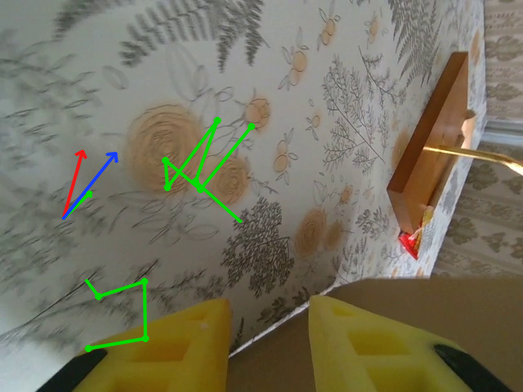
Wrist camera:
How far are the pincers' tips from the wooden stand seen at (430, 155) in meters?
0.368
